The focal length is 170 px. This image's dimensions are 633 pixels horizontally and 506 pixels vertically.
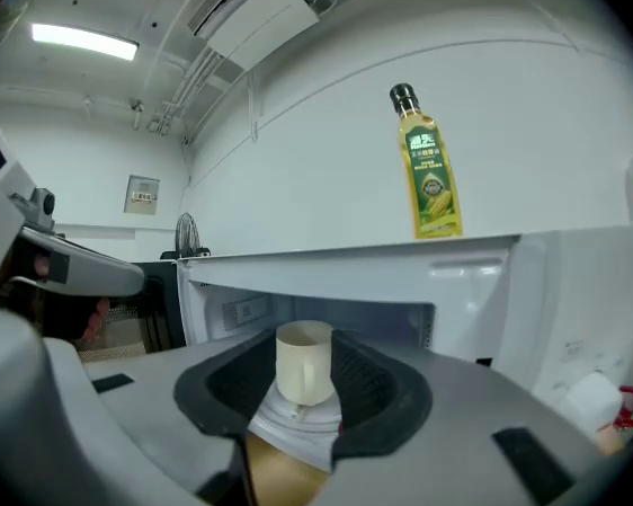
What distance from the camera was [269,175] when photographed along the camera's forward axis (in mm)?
1105

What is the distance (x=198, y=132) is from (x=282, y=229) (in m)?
2.525

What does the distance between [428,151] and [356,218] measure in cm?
64.8

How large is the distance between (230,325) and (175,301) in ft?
0.409

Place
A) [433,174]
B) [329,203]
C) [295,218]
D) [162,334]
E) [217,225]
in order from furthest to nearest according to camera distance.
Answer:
1. [217,225]
2. [295,218]
3. [329,203]
4. [162,334]
5. [433,174]

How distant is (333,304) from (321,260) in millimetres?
321

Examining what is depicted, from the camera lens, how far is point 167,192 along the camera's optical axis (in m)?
1.904

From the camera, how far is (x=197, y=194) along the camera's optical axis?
6.191 ft

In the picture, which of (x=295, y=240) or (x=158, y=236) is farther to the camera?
(x=158, y=236)

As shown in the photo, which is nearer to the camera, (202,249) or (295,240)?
(295,240)

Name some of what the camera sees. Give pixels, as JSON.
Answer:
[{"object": "handle", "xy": [309, 378]}]

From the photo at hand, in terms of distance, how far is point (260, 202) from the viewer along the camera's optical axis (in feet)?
3.787

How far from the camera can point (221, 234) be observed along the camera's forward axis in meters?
1.484

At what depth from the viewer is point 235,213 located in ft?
4.384

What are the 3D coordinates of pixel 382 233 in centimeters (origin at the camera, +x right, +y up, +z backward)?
(28.8, 8.1, -71.8)

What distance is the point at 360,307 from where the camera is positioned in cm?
36.6

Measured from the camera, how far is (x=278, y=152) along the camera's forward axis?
1.060 meters

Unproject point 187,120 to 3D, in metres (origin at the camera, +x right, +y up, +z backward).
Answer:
(-1.825, 1.891, -1.640)
